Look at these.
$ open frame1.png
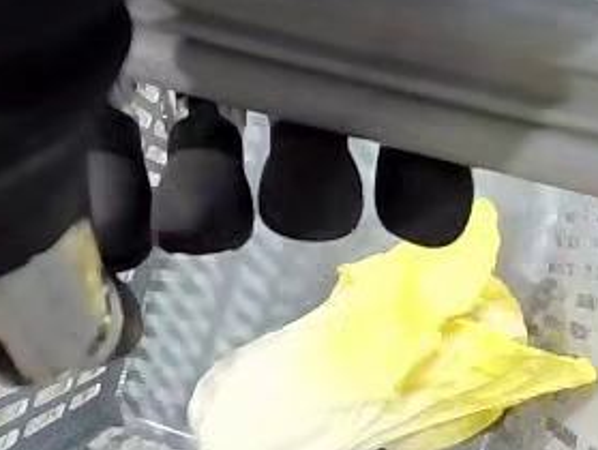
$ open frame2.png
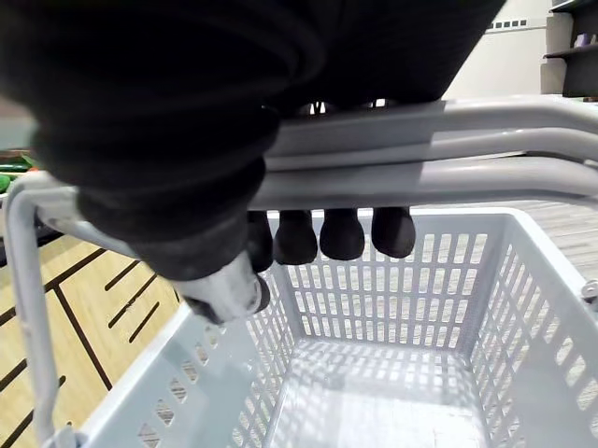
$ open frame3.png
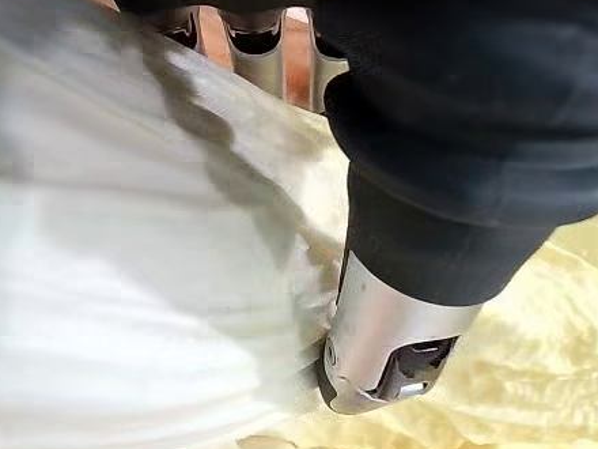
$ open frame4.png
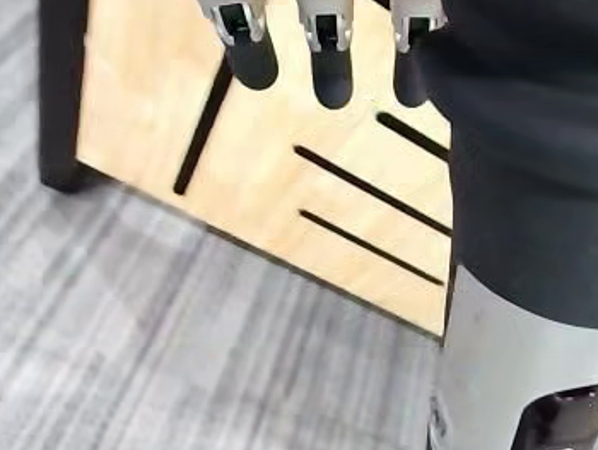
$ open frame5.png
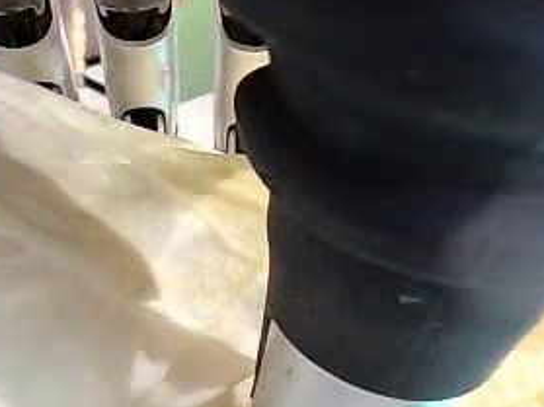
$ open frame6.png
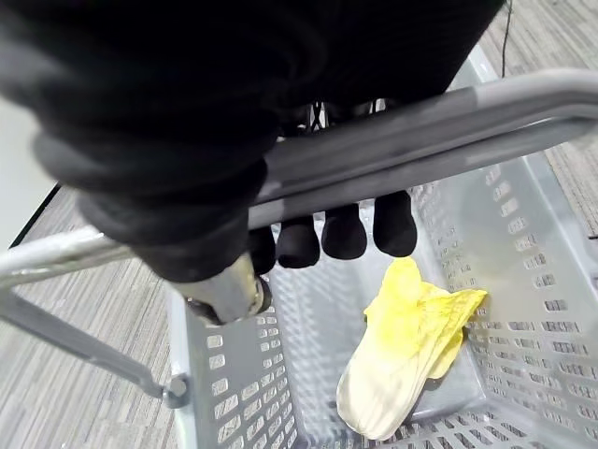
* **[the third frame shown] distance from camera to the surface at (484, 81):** 4.9 cm
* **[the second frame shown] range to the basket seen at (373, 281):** 31.7 cm
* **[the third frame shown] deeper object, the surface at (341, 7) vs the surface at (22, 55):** the surface at (22, 55)
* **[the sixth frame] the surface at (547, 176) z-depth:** 19.1 cm
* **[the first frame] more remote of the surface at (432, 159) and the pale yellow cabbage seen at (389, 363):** the pale yellow cabbage seen at (389, 363)
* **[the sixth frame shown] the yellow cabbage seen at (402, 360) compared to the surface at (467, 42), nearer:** the surface at (467, 42)
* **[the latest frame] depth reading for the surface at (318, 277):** 41.8 cm
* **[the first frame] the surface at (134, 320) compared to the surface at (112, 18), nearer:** the surface at (112, 18)
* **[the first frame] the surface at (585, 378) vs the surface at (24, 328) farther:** the surface at (585, 378)
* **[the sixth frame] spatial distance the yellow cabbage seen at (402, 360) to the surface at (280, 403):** 14.7 cm
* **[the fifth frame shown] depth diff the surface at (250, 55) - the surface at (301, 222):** 5.1 cm
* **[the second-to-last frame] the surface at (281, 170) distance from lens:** 6.8 cm
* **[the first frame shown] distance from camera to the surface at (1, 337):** 7.4 cm
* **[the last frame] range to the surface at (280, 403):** 31.5 cm
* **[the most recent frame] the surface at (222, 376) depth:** 22.1 cm
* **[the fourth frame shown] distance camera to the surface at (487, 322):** 7.6 cm
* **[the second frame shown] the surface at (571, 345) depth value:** 16.1 cm
